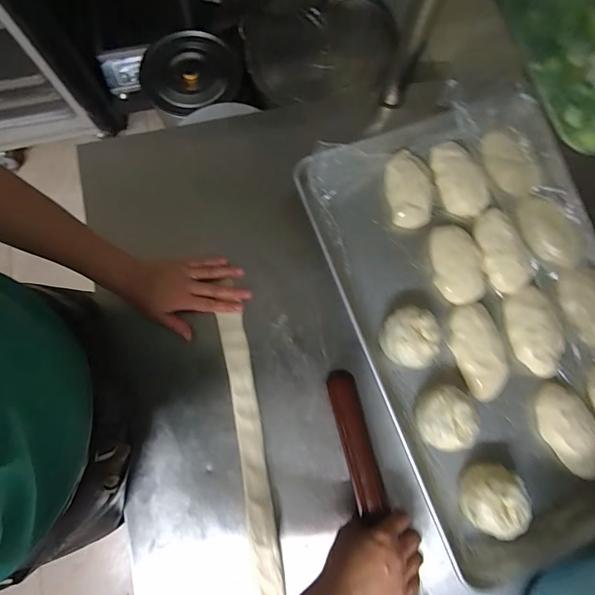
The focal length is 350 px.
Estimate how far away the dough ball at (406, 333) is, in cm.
48.4
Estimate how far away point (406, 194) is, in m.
0.512
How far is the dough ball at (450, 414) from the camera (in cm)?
45.9
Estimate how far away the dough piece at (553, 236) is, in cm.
53.6
